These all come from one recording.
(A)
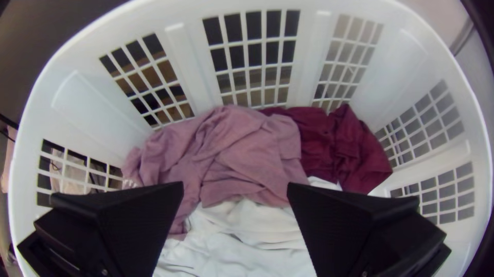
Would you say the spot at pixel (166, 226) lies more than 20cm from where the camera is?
no
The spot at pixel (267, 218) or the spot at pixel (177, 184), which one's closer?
the spot at pixel (177, 184)
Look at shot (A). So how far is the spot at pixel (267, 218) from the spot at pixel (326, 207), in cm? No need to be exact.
roughly 15cm
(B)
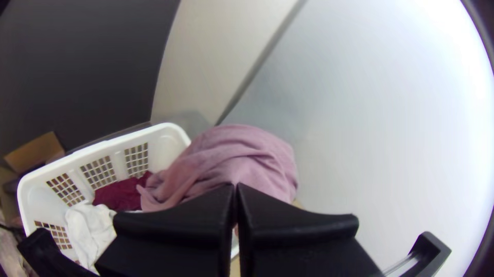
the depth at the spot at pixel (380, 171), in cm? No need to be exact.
roughly 35cm
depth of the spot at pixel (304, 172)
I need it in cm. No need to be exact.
roughly 53cm
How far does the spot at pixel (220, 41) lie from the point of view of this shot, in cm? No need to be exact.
roughly 58cm
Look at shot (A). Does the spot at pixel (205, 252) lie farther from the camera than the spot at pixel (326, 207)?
yes
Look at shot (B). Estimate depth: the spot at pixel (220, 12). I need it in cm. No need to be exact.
roughly 53cm
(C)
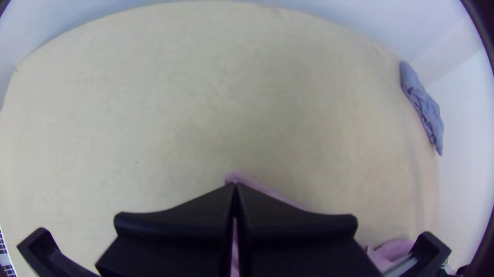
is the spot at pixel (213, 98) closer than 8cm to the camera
no
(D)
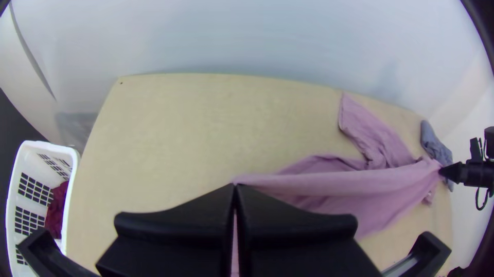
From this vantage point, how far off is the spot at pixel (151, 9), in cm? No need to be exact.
roughly 25cm
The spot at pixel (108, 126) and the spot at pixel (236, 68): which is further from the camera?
the spot at pixel (236, 68)
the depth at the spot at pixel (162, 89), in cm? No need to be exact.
roughly 36cm
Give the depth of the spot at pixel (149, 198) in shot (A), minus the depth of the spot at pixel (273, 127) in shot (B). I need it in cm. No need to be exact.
-49cm
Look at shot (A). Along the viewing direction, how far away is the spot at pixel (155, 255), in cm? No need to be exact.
roughly 7cm
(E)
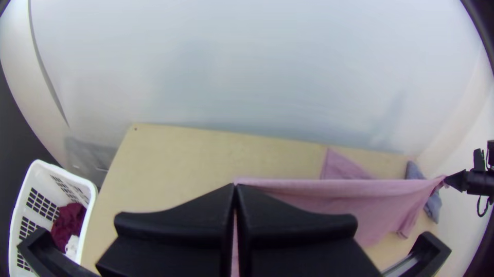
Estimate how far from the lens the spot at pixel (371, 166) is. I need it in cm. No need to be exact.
roughly 46cm
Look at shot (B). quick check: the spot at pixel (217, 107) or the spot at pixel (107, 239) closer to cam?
the spot at pixel (107, 239)
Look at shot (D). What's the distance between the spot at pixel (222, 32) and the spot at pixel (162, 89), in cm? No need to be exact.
roughly 18cm
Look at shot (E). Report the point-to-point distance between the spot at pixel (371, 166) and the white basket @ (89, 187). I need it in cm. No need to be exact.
roughly 84cm
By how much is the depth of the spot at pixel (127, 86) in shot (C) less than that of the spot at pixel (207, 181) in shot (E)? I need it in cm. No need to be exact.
22cm
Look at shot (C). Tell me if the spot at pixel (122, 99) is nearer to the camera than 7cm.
no
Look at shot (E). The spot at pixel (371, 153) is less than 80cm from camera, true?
yes
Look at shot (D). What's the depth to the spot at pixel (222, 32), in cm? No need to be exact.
roughly 32cm
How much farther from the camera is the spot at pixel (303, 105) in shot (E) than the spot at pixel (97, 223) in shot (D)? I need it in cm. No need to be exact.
23cm
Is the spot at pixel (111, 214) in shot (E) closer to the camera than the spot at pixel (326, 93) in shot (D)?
yes
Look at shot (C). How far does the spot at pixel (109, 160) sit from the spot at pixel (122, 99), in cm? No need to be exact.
roughly 7cm
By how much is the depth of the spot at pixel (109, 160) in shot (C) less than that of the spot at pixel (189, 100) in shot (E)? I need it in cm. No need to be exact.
29cm
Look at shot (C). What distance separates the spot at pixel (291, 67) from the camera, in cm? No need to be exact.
roughly 21cm
